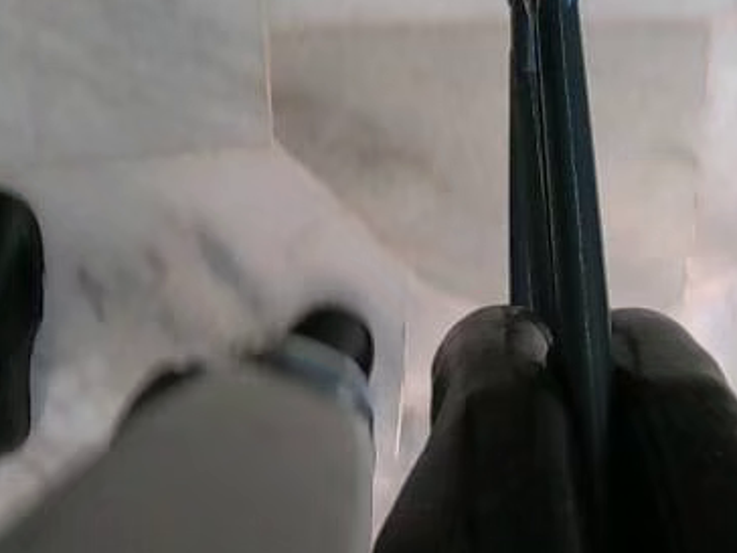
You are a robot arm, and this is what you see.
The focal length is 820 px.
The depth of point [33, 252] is 61.7 centimetres.
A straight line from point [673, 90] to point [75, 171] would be 45.6 centimetres long.
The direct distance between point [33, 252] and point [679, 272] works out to 49.4 centimetres.
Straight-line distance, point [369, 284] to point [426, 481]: 56.2 centimetres.
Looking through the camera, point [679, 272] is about 64.1 centimetres away.
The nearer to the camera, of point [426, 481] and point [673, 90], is point [426, 481].
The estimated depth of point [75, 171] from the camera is 61.3 centimetres.
